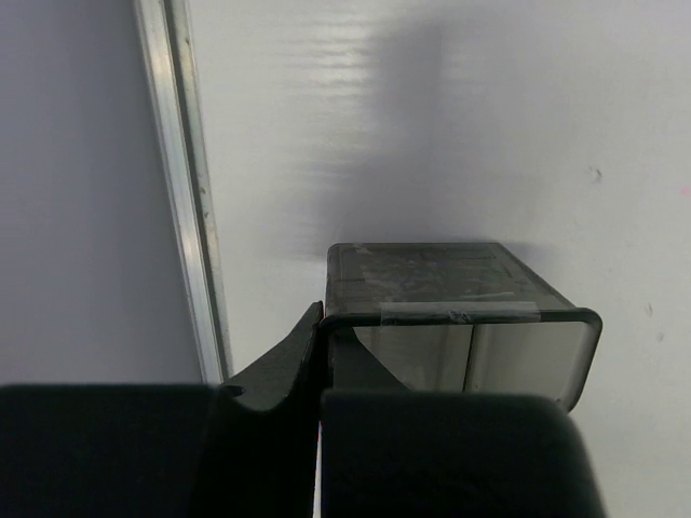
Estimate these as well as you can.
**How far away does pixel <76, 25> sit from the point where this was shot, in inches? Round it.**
6 inches or so.

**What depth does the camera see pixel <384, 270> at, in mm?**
It's 149 millimetres away.

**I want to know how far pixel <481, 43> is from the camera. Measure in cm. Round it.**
Approximately 15 centimetres.

